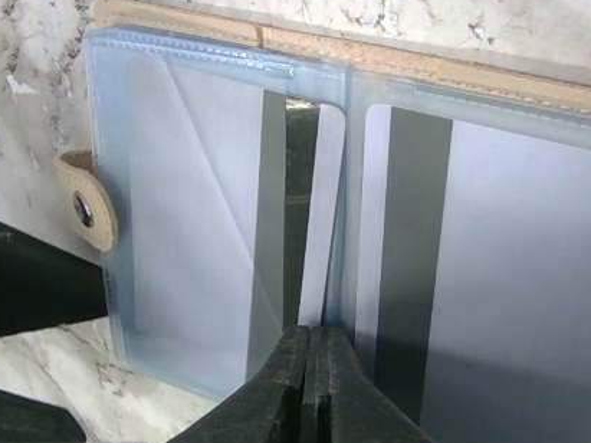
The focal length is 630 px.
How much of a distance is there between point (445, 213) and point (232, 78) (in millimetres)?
54

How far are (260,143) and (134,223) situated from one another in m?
0.048

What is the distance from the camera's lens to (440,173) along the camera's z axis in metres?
0.110

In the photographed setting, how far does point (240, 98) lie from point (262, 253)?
3.5 cm

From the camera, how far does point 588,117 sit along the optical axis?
9.3cm

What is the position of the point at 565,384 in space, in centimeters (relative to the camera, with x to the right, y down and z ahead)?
(4.8, 2.9, 10.6)

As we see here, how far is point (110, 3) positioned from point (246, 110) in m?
0.064

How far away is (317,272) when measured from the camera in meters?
0.138

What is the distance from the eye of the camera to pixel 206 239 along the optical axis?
153 mm

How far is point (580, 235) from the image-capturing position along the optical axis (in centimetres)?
9.7

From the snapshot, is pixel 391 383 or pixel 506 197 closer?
pixel 506 197

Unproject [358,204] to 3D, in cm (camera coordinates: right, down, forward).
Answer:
(1.3, -0.3, 12.4)

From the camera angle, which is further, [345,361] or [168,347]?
[168,347]

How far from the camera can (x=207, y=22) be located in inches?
5.77

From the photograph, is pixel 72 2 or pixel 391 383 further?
pixel 72 2

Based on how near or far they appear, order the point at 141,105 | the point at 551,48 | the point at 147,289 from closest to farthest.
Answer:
the point at 551,48 < the point at 141,105 < the point at 147,289

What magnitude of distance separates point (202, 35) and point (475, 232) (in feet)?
0.260

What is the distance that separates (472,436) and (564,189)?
54 millimetres

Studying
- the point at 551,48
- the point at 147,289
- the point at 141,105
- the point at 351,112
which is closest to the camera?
the point at 551,48

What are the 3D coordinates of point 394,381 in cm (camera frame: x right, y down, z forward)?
(2.1, 3.4, 12.9)

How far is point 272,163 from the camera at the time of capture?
13.5 cm

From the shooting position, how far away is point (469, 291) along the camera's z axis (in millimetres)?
113

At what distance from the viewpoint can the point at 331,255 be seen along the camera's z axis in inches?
5.27
